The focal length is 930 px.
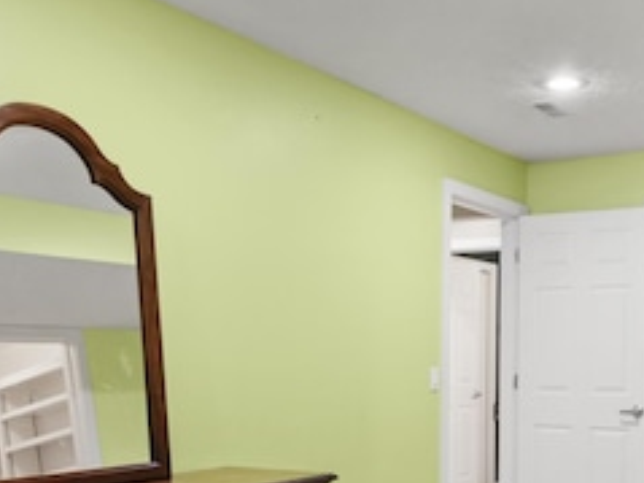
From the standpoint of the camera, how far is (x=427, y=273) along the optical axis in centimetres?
460

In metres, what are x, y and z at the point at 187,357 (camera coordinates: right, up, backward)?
(-0.45, -0.41, -3.38)

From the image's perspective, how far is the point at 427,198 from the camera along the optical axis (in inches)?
184

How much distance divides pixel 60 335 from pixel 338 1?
140 cm

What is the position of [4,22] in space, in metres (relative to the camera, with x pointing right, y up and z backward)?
(-0.88, 0.61, -3.01)

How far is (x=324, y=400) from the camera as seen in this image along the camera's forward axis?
3.94 metres

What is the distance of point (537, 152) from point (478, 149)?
41 centimetres

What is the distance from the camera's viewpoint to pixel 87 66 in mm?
3221

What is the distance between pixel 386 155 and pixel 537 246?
135cm

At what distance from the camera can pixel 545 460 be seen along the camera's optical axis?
16.8 feet

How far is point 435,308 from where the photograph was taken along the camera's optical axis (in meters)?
4.65

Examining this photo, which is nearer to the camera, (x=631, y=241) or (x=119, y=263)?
(x=119, y=263)

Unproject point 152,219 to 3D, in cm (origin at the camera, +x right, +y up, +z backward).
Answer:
(-54, 6, -329)

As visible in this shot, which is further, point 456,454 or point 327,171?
point 456,454

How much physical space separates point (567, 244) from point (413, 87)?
5.12 feet

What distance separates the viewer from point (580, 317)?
509cm

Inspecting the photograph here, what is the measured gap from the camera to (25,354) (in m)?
2.87

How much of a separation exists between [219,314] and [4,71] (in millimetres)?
1047

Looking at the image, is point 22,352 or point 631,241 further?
point 631,241

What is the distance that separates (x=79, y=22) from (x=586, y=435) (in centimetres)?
330

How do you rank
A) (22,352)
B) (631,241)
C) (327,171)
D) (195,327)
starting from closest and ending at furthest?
(22,352), (195,327), (327,171), (631,241)

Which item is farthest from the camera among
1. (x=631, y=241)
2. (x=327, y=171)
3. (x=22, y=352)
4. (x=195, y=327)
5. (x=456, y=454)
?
(x=456, y=454)

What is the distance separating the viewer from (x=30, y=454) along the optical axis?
2.79 m
